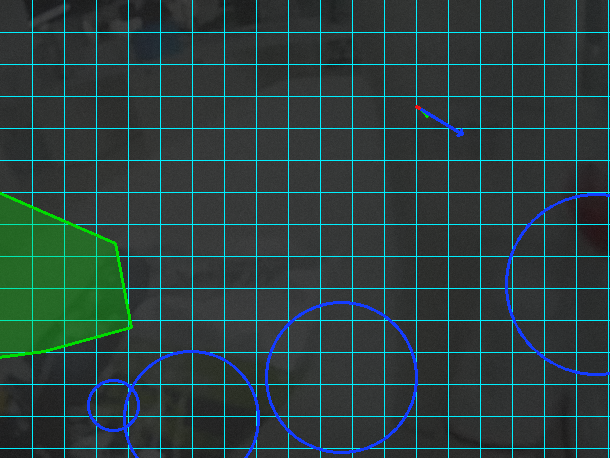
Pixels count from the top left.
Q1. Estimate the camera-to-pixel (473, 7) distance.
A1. about 83 mm

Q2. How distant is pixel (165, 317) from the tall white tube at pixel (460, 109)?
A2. about 120 mm

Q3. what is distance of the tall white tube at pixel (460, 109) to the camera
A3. about 92 mm

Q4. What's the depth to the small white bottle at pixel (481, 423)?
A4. about 91 mm

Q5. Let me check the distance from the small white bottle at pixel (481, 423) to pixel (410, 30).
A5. about 90 mm

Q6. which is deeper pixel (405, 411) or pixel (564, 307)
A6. pixel (405, 411)

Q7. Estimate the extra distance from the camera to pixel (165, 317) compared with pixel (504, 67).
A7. about 66 mm

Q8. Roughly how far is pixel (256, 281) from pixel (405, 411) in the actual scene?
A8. about 73 mm

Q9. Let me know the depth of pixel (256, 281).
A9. about 157 mm

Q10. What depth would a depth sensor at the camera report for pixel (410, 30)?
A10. about 89 mm

